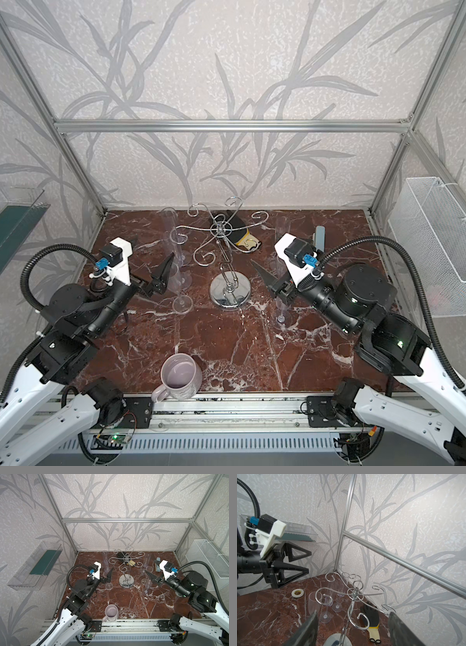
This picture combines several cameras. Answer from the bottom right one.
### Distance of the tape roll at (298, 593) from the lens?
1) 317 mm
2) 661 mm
2) 661 mm

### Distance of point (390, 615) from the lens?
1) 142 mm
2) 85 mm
2) 85 mm

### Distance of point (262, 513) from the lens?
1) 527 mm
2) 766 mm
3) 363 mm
1) 527 mm

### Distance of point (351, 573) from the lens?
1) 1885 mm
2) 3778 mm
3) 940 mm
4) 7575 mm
3) 940 mm

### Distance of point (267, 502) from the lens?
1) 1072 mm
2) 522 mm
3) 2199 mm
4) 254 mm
2) 522 mm

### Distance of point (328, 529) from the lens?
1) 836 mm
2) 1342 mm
1) 836 mm

